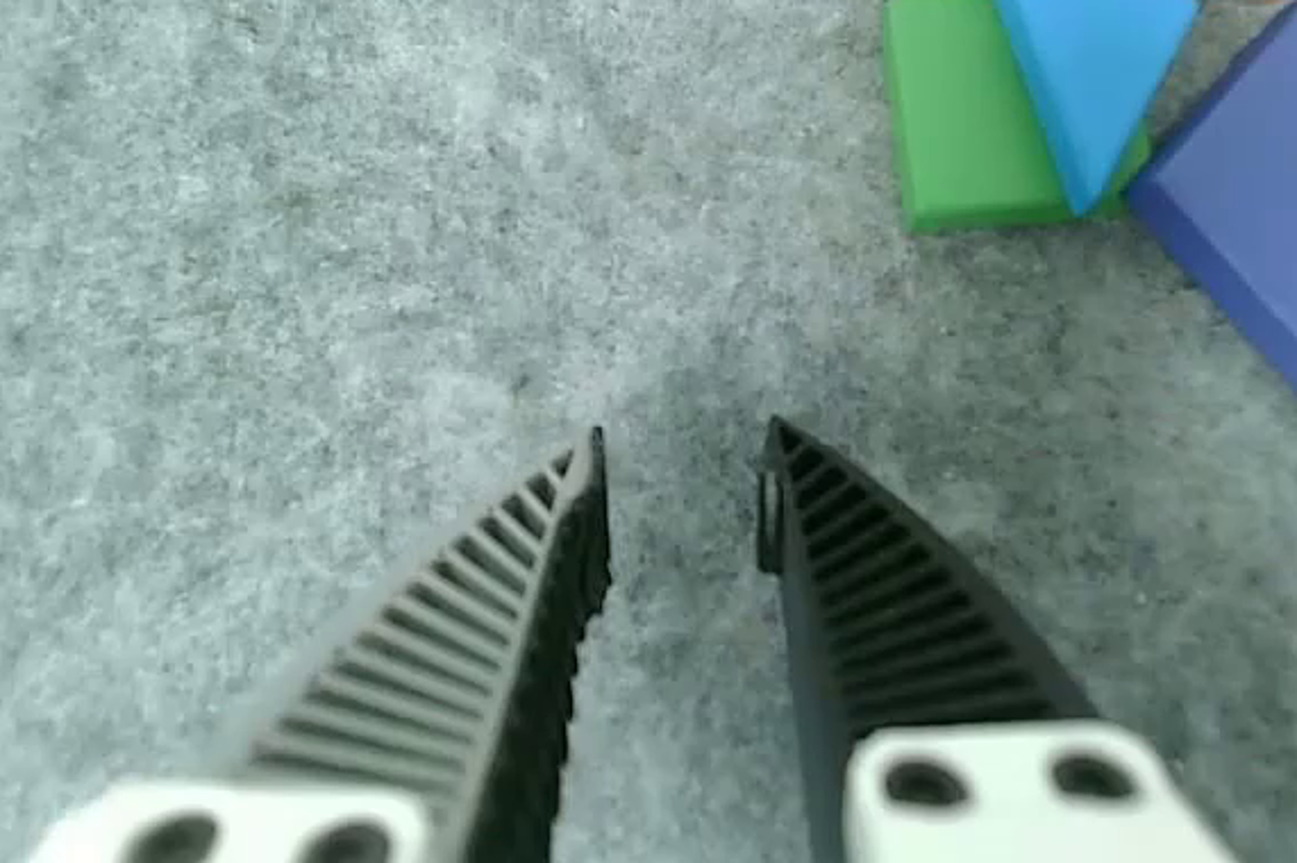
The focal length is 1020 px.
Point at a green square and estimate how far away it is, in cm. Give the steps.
Position in the image: (959, 114)
Endpoints: (893, 118), (1030, 104)
Apparent size = √((1030 - 893)² + (118 - 104)²) = 138 px
True size ≈ 1.9 cm
Depth = focal length × true size / apparent size = 1020 × 1.9 / 138 = 14.0 cm
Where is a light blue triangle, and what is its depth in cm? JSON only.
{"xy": [1082, 26], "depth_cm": 13.7}
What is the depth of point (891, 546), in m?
0.107
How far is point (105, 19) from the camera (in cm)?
16.7
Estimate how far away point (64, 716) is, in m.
0.142
